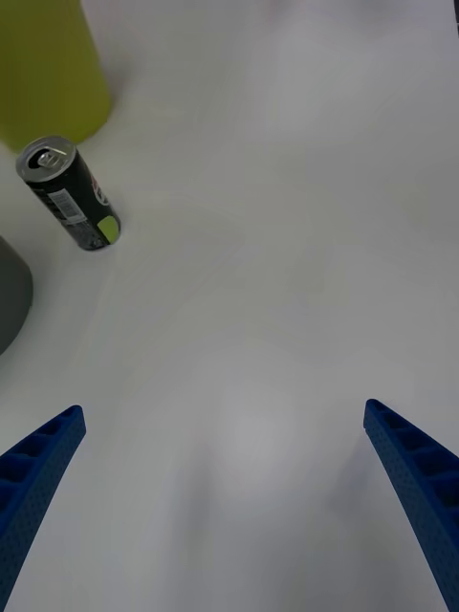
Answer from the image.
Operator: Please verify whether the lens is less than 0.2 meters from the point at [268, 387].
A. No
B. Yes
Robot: A.
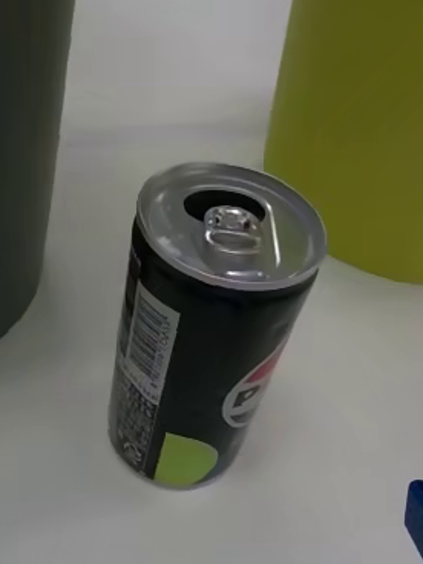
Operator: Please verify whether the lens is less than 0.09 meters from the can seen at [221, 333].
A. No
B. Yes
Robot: A.
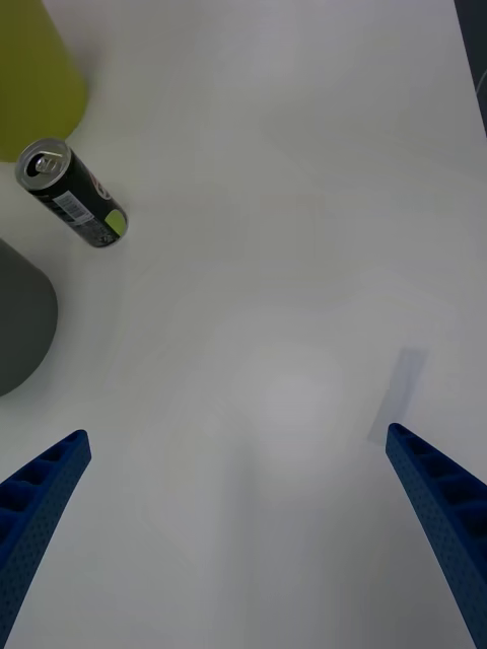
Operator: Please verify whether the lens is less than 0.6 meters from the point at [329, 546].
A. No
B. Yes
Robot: B.
